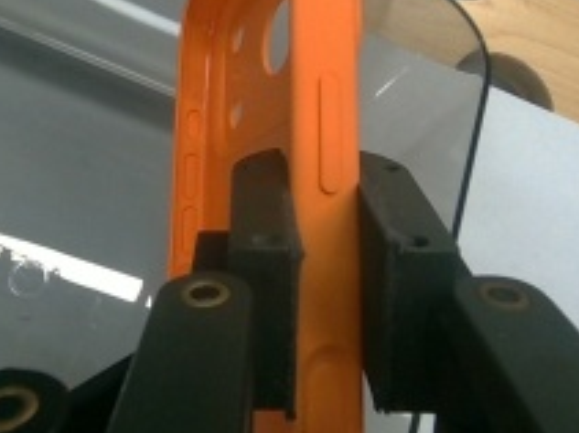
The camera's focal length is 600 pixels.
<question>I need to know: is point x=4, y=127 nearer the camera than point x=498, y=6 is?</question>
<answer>yes</answer>
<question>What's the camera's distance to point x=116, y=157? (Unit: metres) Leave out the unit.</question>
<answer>0.209</answer>
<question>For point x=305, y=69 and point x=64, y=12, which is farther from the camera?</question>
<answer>point x=64, y=12</answer>
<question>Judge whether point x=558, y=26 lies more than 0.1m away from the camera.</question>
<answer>yes</answer>
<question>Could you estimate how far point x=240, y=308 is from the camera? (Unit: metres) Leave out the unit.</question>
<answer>0.070</answer>
